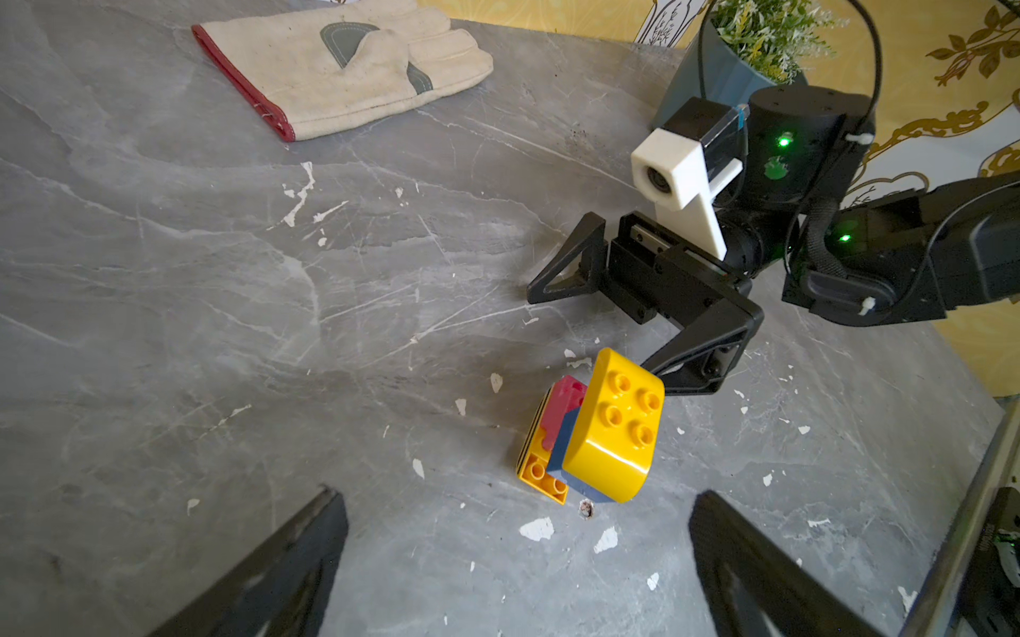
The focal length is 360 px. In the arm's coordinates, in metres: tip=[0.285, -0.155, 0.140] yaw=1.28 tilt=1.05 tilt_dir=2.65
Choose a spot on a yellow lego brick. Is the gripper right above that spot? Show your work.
Yellow lego brick: pixel (611, 449)
Going straight down, the gripper lands at: (434, 525)
Error right in the image ~ 0.062 m
Error up in the image ~ 0.026 m
Image right, in the arm's axes = (cos(yaw), sin(yaw)) = (cos(1.28), sin(1.28)) = (0.287, 0.958)
Image up, in the arm's axes = (-sin(yaw), cos(yaw)) = (-0.958, 0.287)
Move = error right * image right + error up * image up = 0.062 * (0.287, 0.958) + 0.026 * (-0.958, 0.287) = (-0.007, 0.067) m
Goal = tip + move = (0.285, -0.155) + (-0.007, 0.067) = (0.278, -0.088) m
Length of the move = sqrt((-0.007)**2 + 0.067**2) = 0.067 m
Lined up (within 0.02 m)? 0.067 >= 0.02, so no
